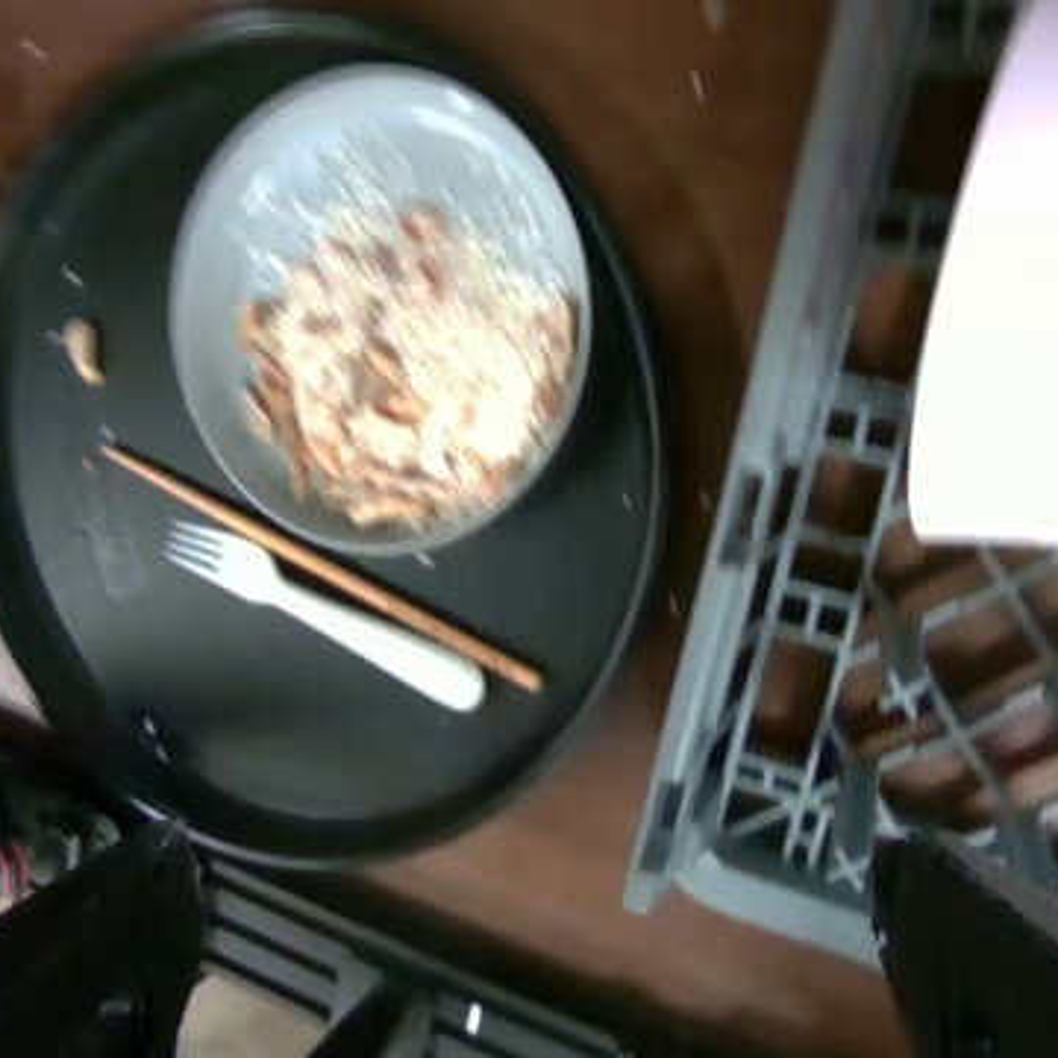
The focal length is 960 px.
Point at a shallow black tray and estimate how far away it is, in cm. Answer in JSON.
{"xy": [242, 721], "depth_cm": 44.8}
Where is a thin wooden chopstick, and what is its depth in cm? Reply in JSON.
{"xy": [136, 465], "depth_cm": 44.9}
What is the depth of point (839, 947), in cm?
33.5
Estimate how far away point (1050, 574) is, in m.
0.319
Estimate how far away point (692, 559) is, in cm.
36.3
